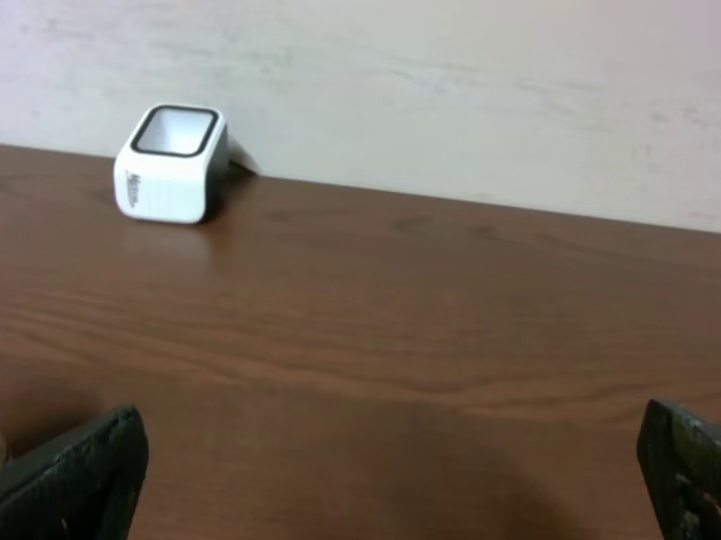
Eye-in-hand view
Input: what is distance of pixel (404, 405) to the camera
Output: 12.4 inches from the camera.
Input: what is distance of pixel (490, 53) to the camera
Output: 19.9 inches from the camera.
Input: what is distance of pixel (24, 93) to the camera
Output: 23.1 inches from the camera.
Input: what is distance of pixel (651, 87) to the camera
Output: 19.9 inches from the camera.
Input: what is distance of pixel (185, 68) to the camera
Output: 21.7 inches from the camera.
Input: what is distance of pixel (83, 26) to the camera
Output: 21.2 inches from the camera.
